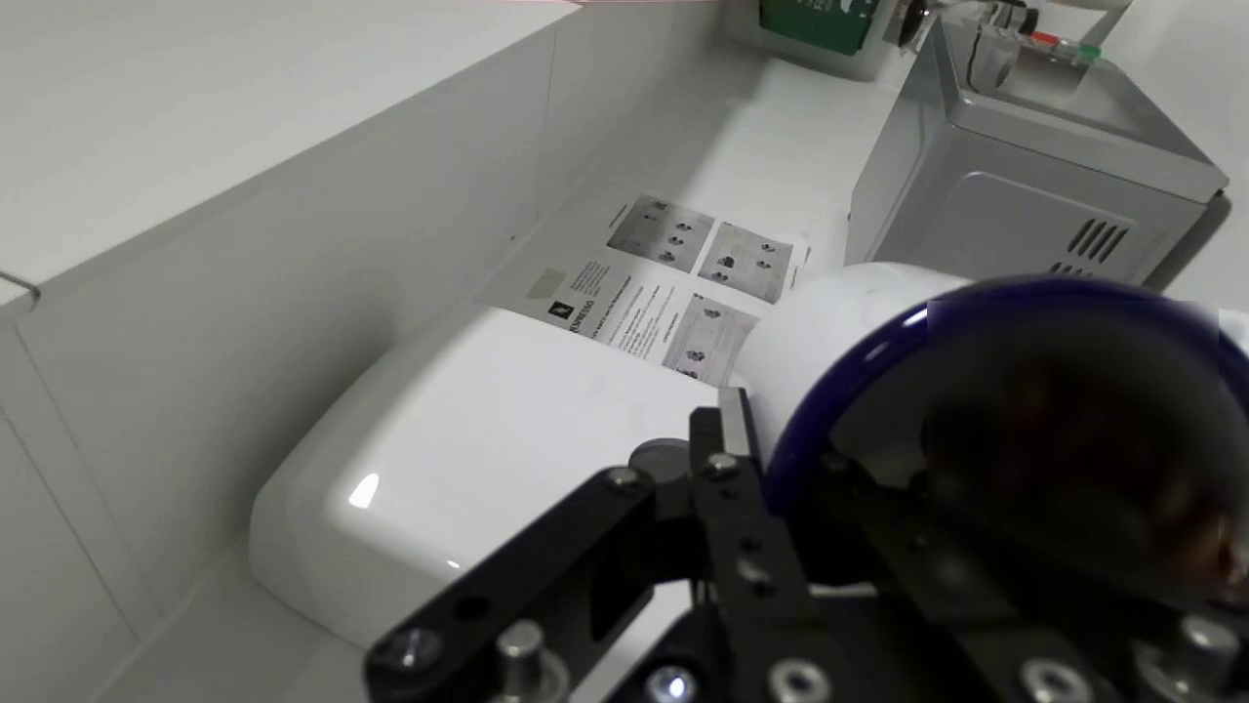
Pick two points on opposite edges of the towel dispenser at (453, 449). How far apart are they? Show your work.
Actual size ≈ 29.2 cm
Opposite edges: (258, 579), (606, 348)
Size in pixels = √((606 - 258)² + (579 - 348)²) = 418 px
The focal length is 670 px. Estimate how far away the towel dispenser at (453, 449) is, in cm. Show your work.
Distance from the camera = focal length × actual size / size in pixels = 670 × 29.2 / 418 = 46.8 cm
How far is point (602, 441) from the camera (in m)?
0.46
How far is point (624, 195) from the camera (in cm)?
100.5
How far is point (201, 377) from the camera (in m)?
0.38
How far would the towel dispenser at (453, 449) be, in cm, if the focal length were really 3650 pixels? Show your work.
Distance from the camera = focal length × actual size / size in pixels = 3650 × 29.2 / 418 = 255.0 cm
